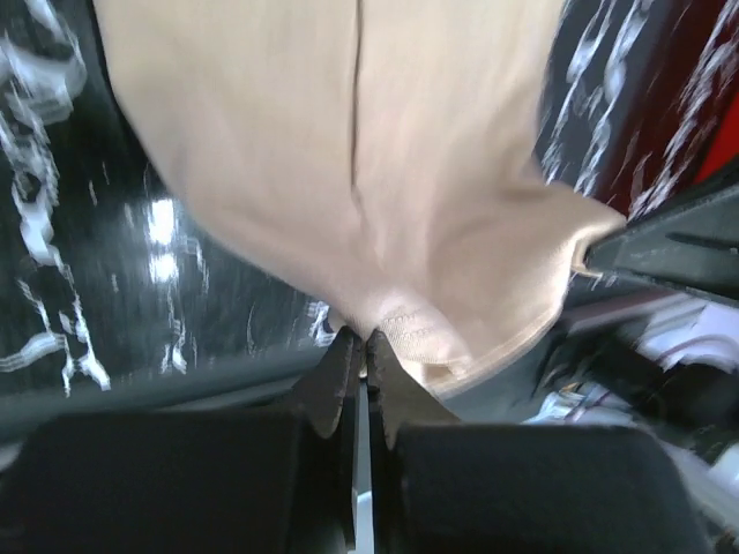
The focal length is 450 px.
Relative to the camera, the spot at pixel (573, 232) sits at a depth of 21.1 cm.
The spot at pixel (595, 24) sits 27.1 cm from the camera.
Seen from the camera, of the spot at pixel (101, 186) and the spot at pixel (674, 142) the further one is the spot at pixel (674, 142).
